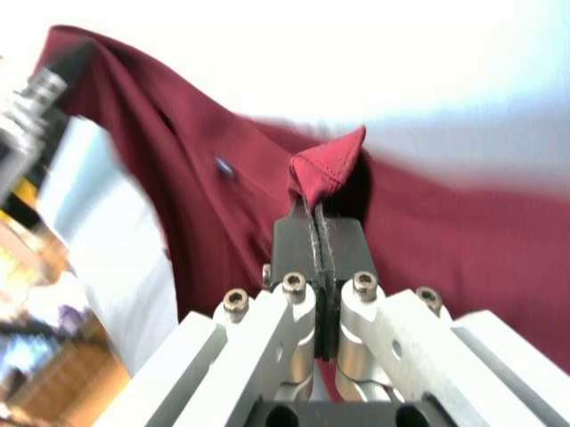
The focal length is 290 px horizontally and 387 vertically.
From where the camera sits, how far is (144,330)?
0.554m

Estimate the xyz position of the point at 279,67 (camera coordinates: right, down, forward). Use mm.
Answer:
(-8, -285, 742)

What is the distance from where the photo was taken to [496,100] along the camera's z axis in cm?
46.1

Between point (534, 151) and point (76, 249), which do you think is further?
point (76, 249)

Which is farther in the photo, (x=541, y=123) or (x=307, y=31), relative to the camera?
(x=307, y=31)

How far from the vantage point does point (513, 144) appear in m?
0.402

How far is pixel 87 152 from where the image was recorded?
3.583 feet

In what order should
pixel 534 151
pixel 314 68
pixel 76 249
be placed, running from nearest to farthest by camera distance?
pixel 534 151, pixel 314 68, pixel 76 249

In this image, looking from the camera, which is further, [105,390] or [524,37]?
[105,390]

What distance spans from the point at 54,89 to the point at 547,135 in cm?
56.2

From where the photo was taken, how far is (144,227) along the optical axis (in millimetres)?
765

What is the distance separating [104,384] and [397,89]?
1.384 meters

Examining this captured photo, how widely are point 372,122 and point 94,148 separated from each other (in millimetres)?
1039

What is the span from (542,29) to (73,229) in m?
1.354

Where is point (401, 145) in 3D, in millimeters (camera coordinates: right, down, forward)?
(214, -94, 519)

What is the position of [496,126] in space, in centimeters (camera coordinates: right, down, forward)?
(33.5, -10.3, 44.7)

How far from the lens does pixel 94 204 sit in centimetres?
111.6

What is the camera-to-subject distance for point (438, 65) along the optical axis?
0.491 m

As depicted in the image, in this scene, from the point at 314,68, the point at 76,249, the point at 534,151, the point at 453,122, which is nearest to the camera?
the point at 534,151

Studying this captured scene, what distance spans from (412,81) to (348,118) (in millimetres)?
165

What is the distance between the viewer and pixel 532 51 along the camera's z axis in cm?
40.3

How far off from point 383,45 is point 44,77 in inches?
20.25

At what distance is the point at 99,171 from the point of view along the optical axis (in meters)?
1.119
